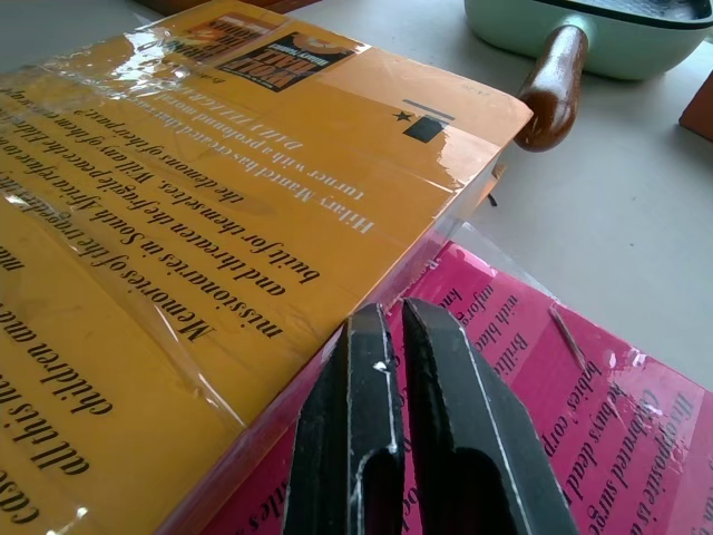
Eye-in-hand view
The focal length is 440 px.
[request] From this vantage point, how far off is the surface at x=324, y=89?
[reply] 5.8 in.
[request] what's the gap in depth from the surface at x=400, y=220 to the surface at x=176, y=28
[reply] 2.8 in.
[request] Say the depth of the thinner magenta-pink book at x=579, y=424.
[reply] 4.2 in.
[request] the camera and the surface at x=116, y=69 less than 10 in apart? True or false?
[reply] True.
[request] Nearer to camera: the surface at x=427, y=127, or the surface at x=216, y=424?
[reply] The surface at x=216, y=424.
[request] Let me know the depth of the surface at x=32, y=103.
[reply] 5.3 in.
